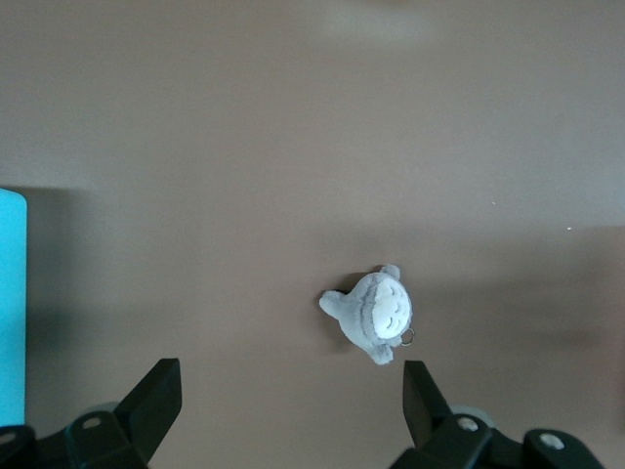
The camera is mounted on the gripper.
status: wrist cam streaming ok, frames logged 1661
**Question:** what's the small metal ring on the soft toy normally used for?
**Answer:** attaching it to keys or a bag

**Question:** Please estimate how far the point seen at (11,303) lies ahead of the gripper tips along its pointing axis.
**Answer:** 7.1 inches

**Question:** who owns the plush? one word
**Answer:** Unknown

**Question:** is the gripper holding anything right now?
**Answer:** no, nothing held

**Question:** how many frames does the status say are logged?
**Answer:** The status says 1661 frames are logged.

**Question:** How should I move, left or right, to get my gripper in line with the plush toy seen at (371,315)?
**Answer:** right

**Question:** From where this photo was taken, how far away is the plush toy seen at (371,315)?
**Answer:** 16.1 inches

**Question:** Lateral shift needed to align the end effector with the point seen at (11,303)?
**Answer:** left 10.6 inches

